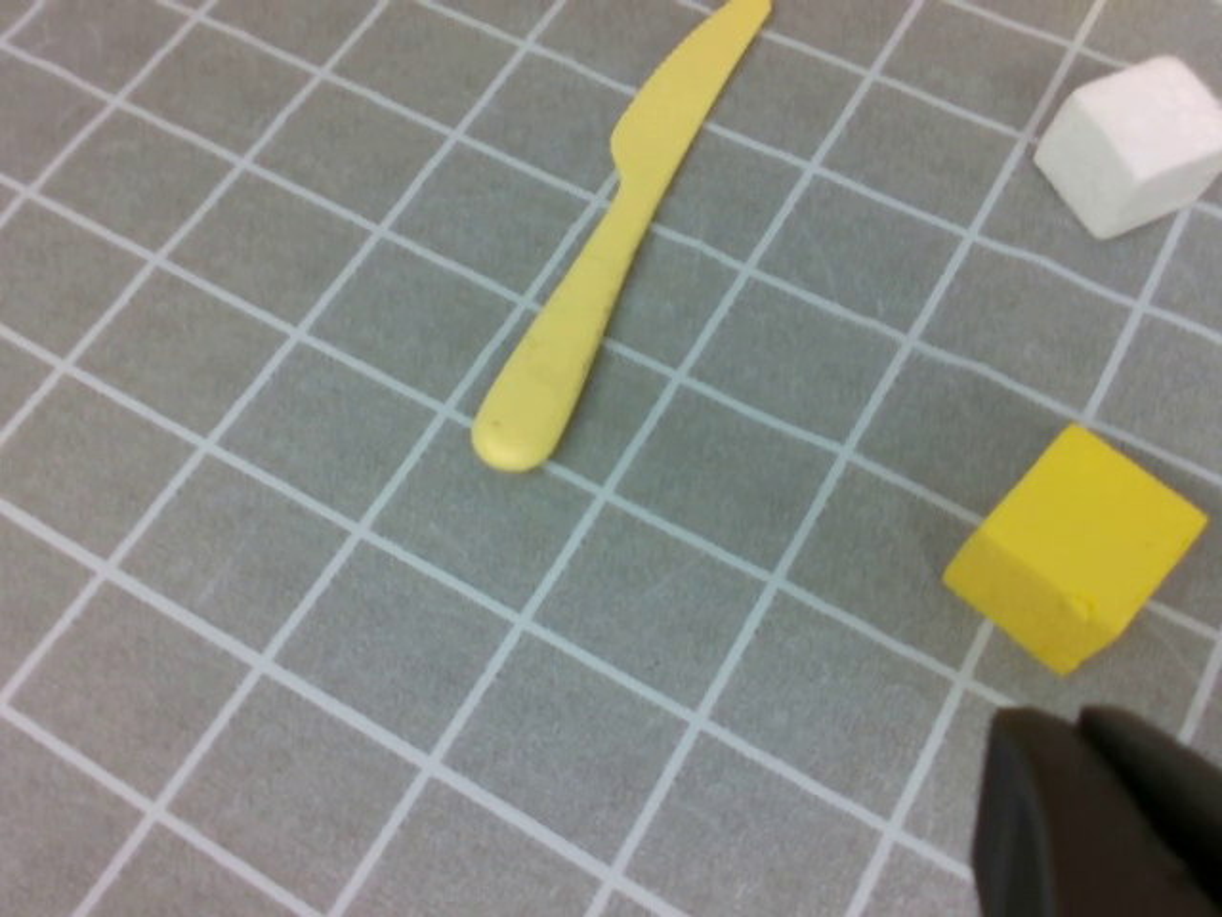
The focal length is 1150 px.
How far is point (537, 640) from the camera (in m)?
0.268
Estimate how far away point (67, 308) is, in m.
0.309
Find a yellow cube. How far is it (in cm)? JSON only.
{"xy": [1089, 533], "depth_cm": 24.0}
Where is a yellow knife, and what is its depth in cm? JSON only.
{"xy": [524, 415], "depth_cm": 28.3}
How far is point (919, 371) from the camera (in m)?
0.295
